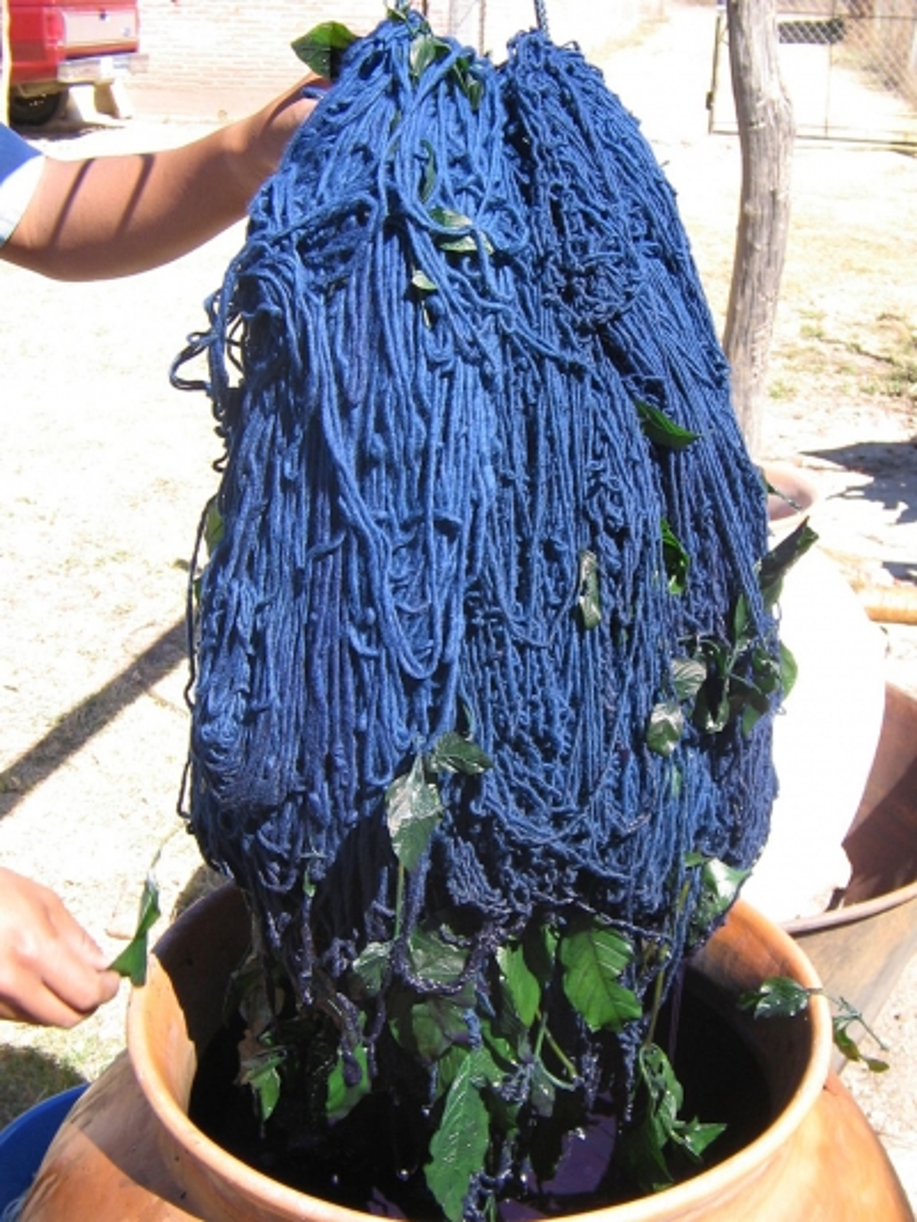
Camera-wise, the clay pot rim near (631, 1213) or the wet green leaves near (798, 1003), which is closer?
The clay pot rim

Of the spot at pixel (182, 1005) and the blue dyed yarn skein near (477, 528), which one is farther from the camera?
The spot at pixel (182, 1005)

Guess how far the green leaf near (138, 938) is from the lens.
1.35m

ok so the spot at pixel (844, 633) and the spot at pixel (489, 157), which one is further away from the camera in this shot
The spot at pixel (844, 633)

